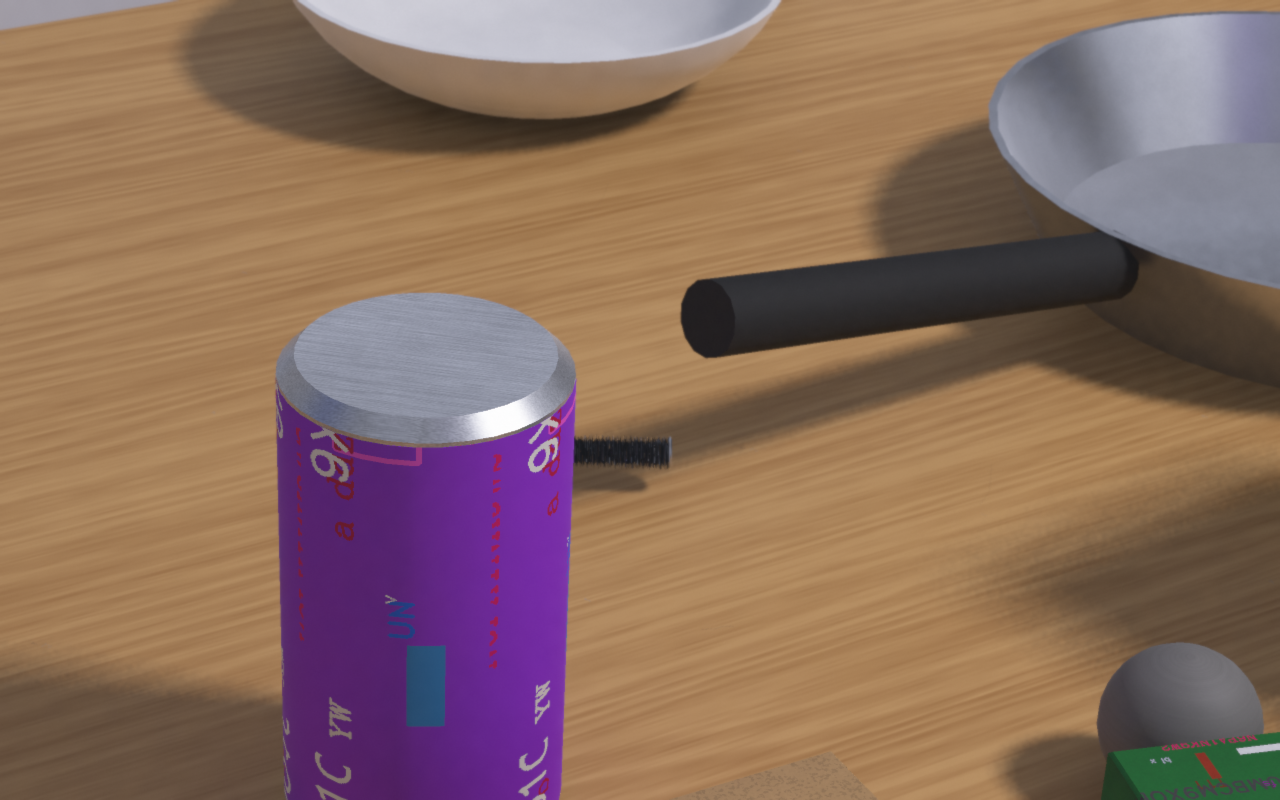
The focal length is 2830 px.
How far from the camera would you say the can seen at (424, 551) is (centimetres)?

Approximately 60.8 cm

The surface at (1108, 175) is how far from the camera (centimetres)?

Approximately 100.9 cm

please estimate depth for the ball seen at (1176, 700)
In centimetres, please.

Approximately 66.9 cm

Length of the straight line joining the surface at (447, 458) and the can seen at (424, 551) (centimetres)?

Approximately 2.3 cm

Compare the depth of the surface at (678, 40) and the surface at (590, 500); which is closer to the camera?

The surface at (590, 500)

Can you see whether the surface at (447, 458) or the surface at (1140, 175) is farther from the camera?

The surface at (1140, 175)

